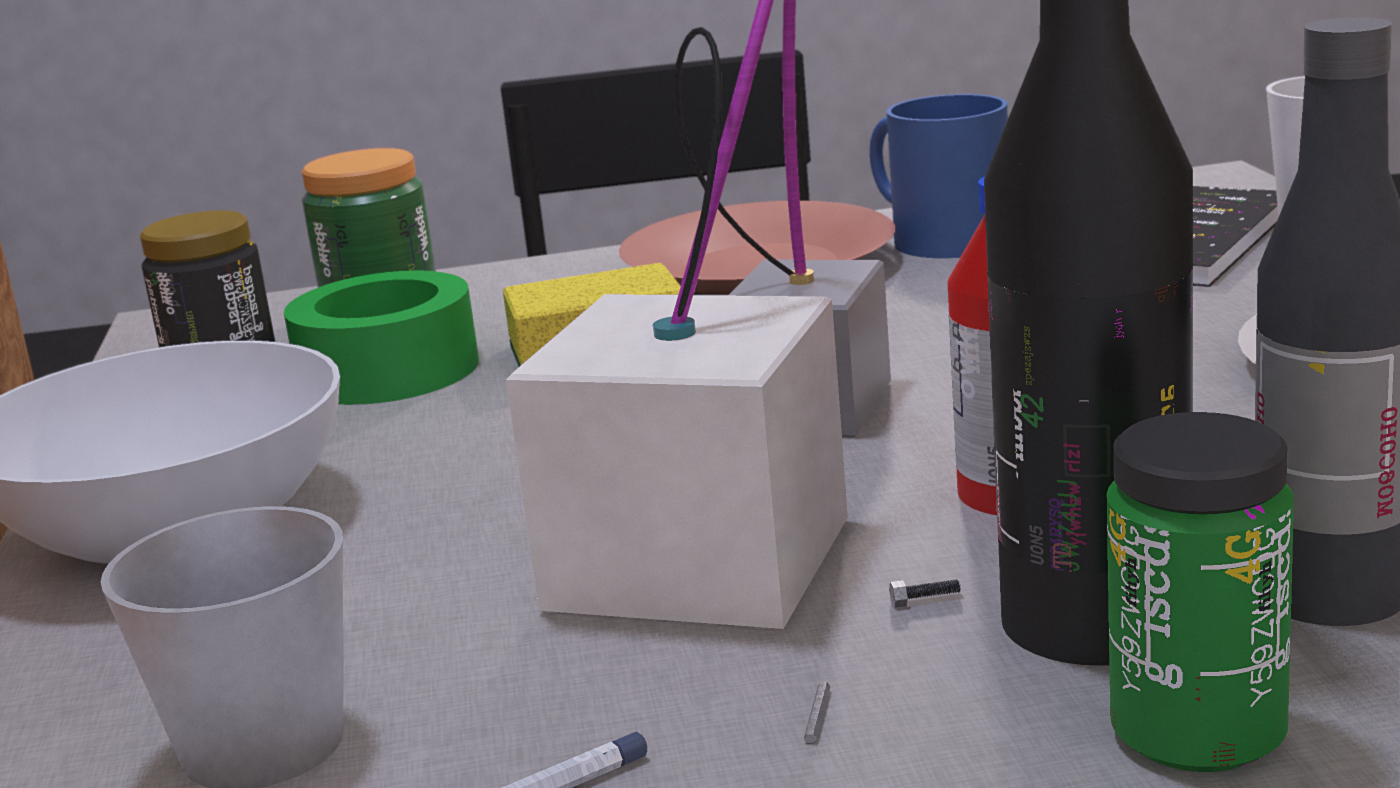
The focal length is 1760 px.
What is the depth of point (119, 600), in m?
0.63
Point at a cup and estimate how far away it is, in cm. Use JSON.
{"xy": [244, 656], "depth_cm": 63.2}
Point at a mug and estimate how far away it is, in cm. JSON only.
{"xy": [936, 168], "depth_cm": 119.0}
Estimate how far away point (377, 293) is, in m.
1.12
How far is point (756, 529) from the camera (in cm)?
72.1
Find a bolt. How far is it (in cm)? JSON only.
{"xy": [920, 590], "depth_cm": 74.5}
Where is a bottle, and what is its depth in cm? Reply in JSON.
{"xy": [1338, 333], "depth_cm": 65.5}
